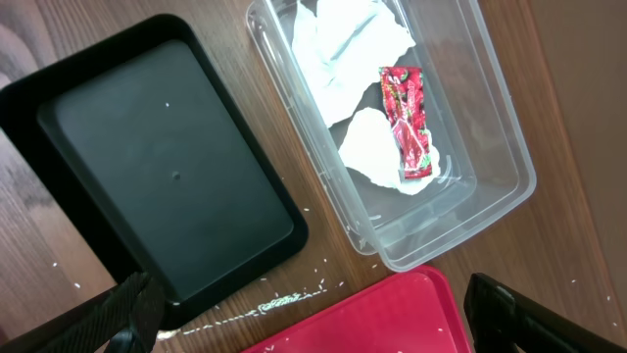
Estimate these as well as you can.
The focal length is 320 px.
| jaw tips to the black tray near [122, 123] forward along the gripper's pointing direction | 0.248m |
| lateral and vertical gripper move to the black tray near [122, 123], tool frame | 0.199m to the left and 0.022m down |
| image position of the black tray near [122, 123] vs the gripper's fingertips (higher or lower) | higher |
